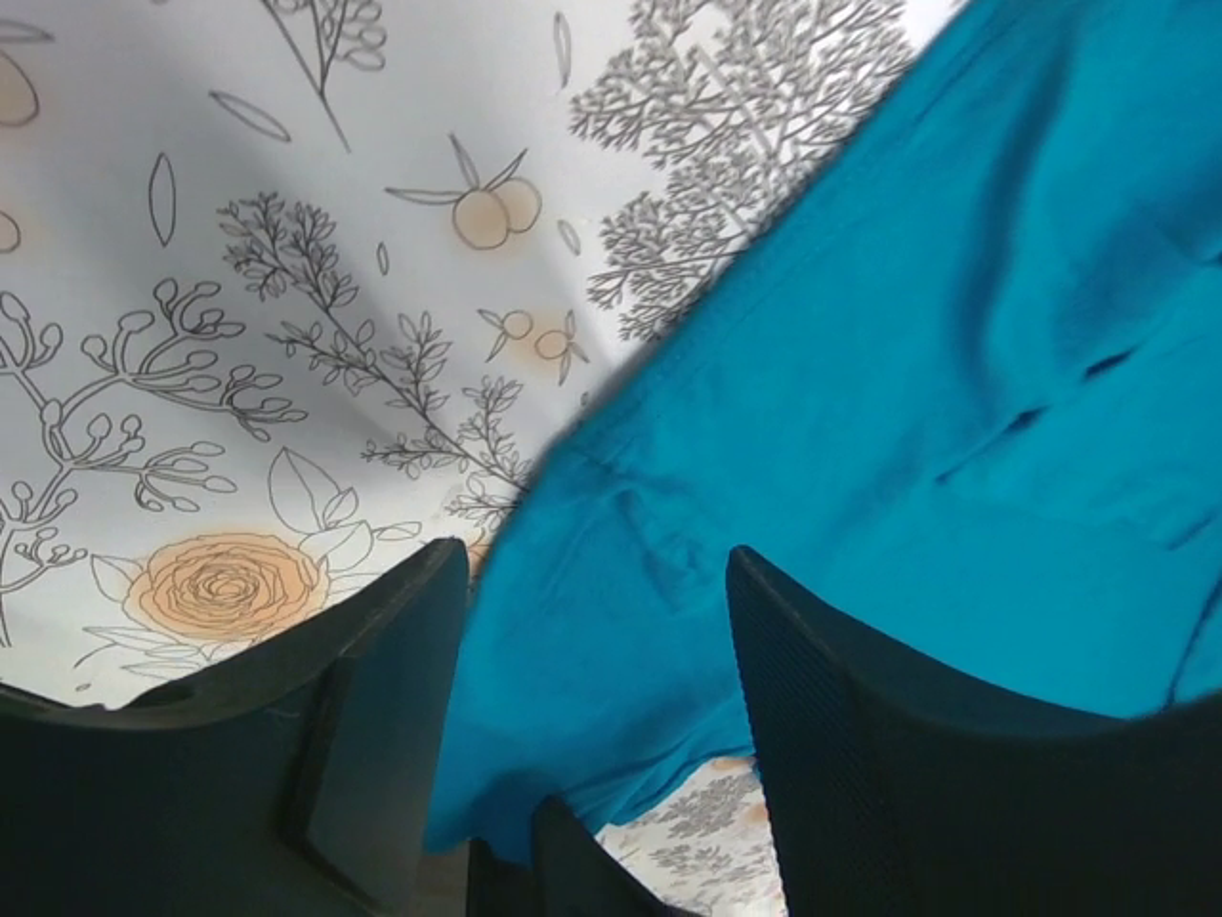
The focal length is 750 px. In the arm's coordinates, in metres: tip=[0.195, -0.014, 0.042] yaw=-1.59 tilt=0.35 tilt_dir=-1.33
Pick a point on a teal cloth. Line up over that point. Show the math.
Teal cloth: pixel (936, 400)
Spot straight below the gripper: (547, 460)
Offset right in the image ≈ 0.102 m
Offset up in the image ≈ -0.005 m (as if seen from straight overhead; perspective puts the point's pixel above the landing spot)
Image right, in the arm's axes = (cos(yaw), sin(yaw)) = (cos(-1.59), sin(-1.59)) = (-0.019, -1.000)
Image up, in the arm's axes = (-sin(yaw), cos(yaw)) = (1.000, -0.019)
Move = offset right · image right + offset up · image up = 0.102 · (-0.019, -1.000) + (-0.005) · (1.000, -0.019) = (-0.007, -0.102) m
Target = tip + move = (0.195, -0.014) + (-0.007, -0.102) = (0.188, -0.116) m
Distance to move = √((-0.007)² + (-0.102)²) = 0.102 m
Lined up before the move (within 0.02 m)? 0.102 ≥ 0.02, so no
